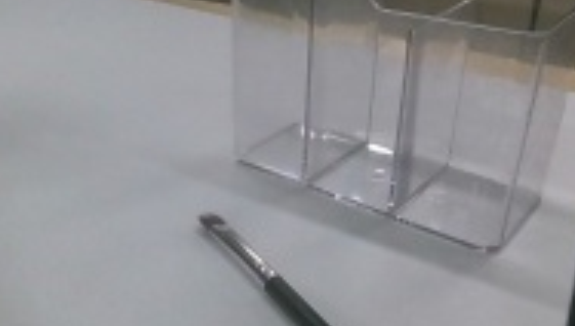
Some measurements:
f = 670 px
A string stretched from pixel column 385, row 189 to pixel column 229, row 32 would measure 10.5 inches.
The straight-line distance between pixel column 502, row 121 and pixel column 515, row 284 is 2.3 inches.
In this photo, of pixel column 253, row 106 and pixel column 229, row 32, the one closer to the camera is pixel column 253, row 106.
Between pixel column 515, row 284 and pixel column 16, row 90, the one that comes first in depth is pixel column 515, row 284.
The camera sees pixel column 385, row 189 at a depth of 11.0 inches.
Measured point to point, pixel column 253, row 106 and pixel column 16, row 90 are 7.3 inches apart.
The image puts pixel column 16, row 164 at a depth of 12.5 inches.
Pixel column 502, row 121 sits 9.5 inches from the camera.
